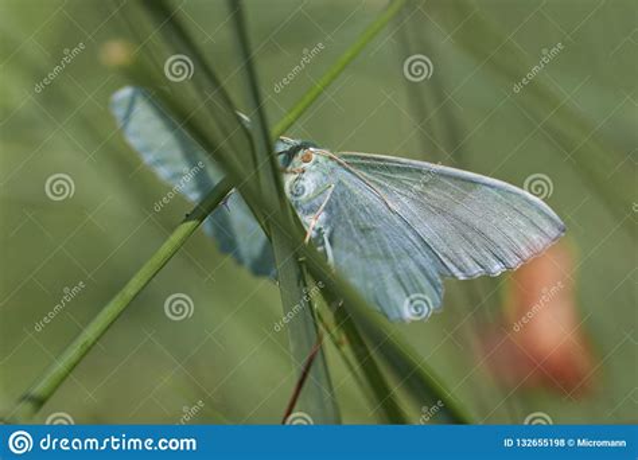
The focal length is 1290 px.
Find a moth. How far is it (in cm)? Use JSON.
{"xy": [361, 213], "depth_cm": 12.0}
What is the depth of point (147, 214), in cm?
12.0
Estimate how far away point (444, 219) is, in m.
0.118
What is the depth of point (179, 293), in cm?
12.0
